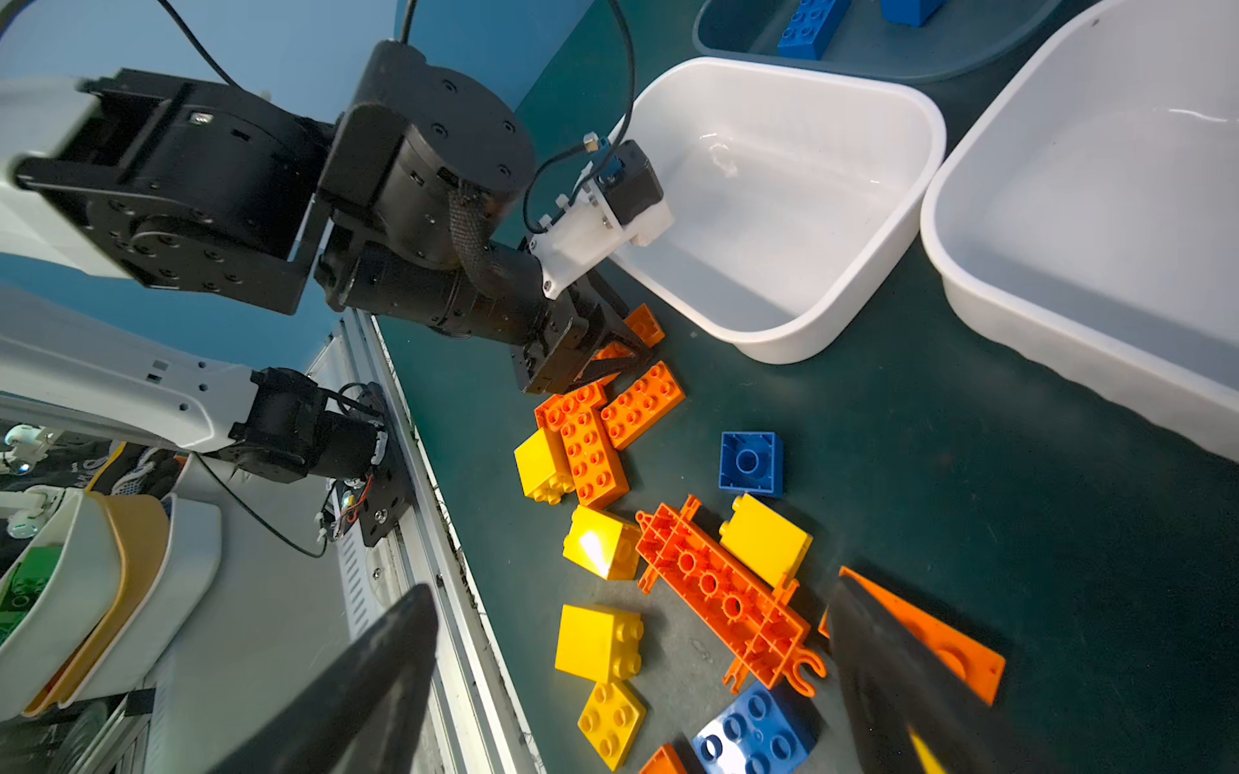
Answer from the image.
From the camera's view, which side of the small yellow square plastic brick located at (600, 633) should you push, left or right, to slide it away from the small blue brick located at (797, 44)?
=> Right.
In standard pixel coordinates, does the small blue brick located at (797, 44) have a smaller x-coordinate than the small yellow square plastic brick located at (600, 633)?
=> No.
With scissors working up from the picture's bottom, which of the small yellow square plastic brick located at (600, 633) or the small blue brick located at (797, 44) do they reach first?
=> The small yellow square plastic brick.
